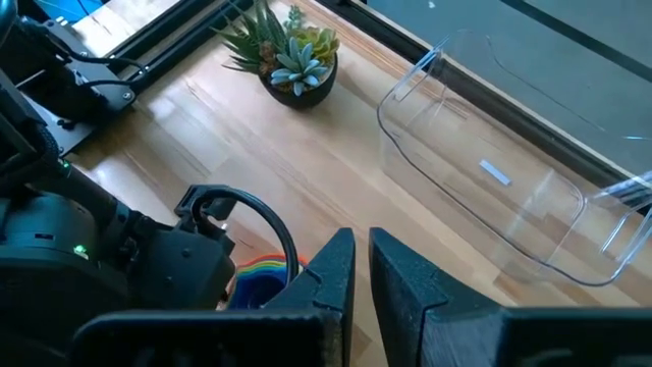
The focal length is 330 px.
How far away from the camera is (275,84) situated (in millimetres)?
380

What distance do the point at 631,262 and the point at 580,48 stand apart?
1646mm

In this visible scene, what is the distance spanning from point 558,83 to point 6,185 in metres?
1.863

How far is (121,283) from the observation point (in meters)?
0.158

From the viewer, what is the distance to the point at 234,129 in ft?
1.468

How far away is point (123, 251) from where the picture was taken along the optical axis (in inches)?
8.49

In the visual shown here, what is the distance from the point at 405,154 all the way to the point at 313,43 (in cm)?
17.9

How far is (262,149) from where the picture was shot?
17.16 inches

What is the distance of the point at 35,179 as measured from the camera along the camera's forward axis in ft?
0.531

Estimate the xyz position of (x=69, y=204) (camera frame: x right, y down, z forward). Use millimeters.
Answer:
(-135, 10, 168)

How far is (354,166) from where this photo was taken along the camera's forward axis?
425mm

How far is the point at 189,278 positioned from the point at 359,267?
8.32 inches

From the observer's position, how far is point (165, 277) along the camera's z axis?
8.32 inches

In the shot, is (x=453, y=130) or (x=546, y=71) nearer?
(x=453, y=130)

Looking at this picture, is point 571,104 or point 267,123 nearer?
point 267,123

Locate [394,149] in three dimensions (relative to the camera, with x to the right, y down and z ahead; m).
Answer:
(0.081, -0.046, 0.432)

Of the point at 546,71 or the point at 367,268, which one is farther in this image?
the point at 546,71

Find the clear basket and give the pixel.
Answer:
[489,194]
